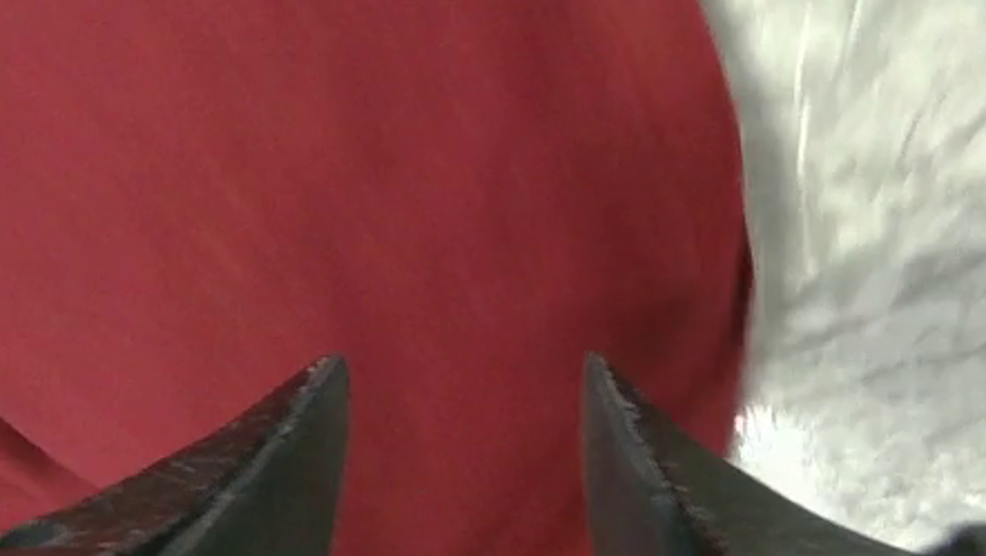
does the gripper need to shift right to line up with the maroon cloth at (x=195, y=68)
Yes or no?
No
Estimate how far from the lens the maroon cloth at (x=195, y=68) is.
8.7 inches
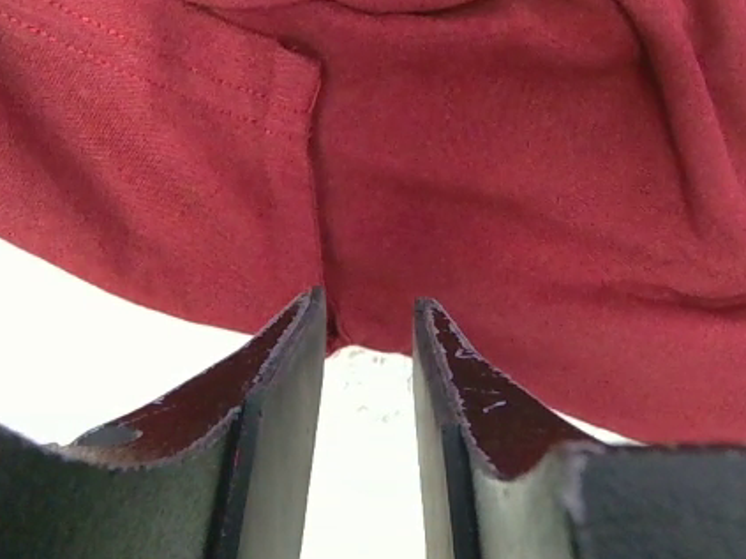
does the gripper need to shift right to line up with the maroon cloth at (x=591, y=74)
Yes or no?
Yes
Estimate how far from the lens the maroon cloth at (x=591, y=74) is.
7.9 inches
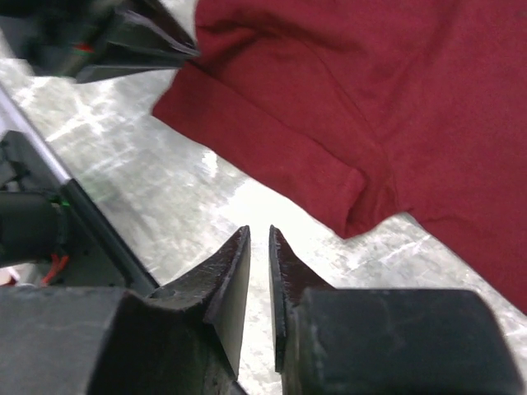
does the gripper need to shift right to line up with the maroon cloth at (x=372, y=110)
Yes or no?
Yes
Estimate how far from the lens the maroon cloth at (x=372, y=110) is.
9.0 inches
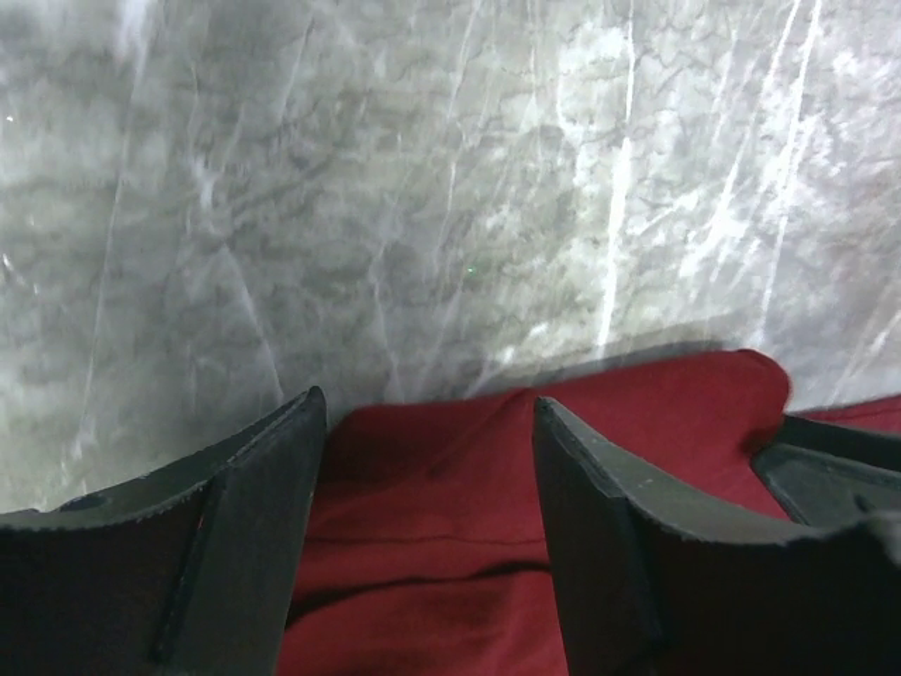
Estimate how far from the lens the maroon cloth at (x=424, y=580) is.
7.9 inches
